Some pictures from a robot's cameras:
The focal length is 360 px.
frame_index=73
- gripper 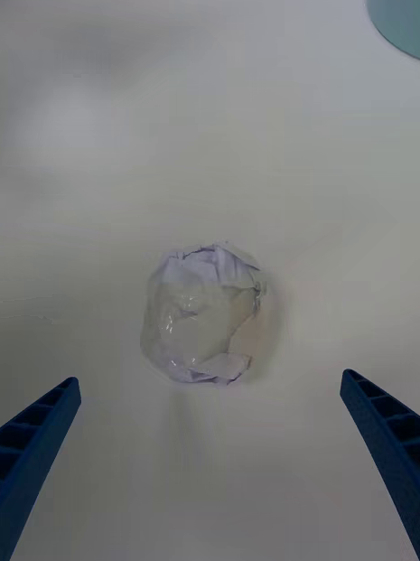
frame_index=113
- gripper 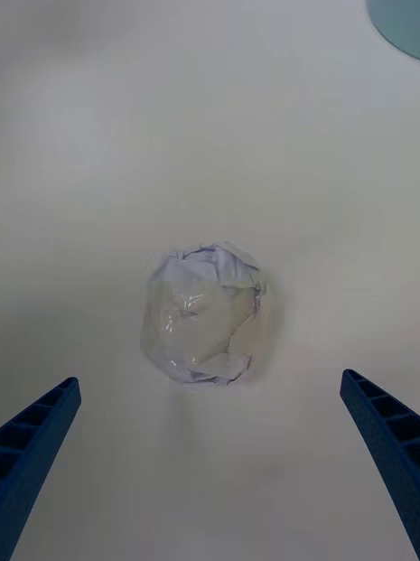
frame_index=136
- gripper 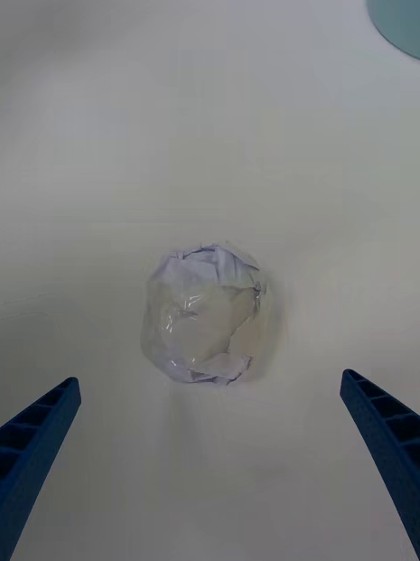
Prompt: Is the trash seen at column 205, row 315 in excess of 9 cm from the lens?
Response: Yes

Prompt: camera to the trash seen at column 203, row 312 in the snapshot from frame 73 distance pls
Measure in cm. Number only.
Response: 17.1

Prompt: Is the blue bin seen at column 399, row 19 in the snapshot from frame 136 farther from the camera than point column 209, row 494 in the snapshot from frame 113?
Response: Yes

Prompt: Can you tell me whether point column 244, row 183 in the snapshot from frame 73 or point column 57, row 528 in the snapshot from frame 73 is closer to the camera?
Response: point column 57, row 528 in the snapshot from frame 73

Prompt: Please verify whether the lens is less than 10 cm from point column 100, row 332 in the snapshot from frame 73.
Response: No

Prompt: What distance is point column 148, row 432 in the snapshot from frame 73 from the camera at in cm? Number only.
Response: 22.0

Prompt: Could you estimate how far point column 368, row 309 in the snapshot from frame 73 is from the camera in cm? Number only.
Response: 23.0

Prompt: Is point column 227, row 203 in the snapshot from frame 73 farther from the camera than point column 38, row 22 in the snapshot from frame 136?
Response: No

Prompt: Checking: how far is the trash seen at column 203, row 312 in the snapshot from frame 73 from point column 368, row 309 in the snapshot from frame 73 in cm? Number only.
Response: 12.1

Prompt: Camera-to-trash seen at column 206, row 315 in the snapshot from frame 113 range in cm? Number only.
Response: 17.1

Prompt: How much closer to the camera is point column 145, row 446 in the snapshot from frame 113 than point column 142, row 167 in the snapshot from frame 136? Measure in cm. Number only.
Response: 6.1

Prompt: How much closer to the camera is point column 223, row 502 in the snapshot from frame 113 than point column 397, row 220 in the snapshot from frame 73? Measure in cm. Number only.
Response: 4.1

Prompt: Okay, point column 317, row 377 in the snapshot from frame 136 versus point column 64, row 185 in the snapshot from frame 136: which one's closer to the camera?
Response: point column 317, row 377 in the snapshot from frame 136

